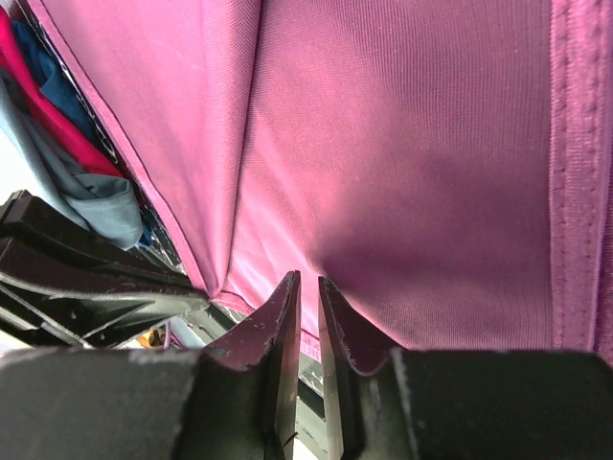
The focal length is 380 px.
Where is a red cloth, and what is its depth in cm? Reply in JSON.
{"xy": [48, 115], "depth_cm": 29.2}
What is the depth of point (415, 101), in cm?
8.6
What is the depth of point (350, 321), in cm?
9.6
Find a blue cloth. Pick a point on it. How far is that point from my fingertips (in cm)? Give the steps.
Where the fingertips would meet: pixel (305, 283), depth ≈ 14.9 cm
Blue cloth: pixel (56, 88), depth ≈ 28.7 cm
Ahead = object depth - fingertip depth = 28.7 - 14.9 = 13.8 cm
Right of the fingertips ≈ -19.5 cm
Down from the fingertips ≈ -13.2 cm
Total distance = √(ahead² + right² + down²) = √(13.8² + (-19.5)² + (-13.2)²) = 27.3 cm
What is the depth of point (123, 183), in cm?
31.9
